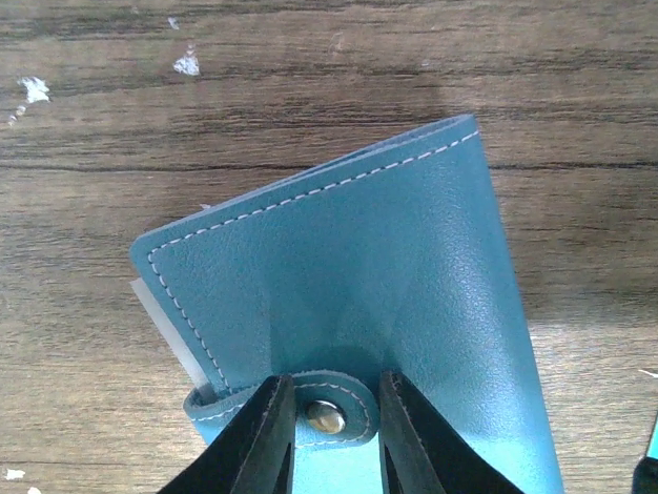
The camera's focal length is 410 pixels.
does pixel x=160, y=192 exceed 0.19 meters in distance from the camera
no

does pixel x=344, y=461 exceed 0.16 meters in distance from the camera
no

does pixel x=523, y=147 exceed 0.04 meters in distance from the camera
yes

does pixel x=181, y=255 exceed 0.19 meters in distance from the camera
no

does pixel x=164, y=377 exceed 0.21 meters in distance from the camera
no

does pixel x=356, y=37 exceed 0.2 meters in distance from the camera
no

